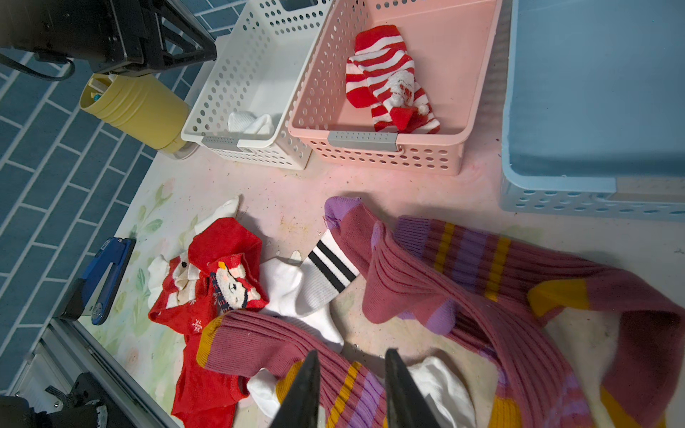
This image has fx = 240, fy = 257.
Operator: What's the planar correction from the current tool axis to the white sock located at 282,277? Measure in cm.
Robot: left by 8.5 and down by 11.6
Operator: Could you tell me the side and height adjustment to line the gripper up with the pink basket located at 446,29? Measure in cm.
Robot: right by 14.9 and up by 16.9
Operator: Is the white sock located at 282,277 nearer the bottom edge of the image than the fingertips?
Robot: no
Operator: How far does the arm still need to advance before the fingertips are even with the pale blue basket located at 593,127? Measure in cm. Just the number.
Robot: 20.4
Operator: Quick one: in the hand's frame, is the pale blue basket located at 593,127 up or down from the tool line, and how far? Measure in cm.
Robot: up by 5.9
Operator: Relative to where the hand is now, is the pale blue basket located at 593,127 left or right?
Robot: right
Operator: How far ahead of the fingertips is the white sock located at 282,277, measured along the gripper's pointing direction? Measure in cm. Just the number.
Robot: 19.1
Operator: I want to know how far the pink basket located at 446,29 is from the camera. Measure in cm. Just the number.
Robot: 36.3
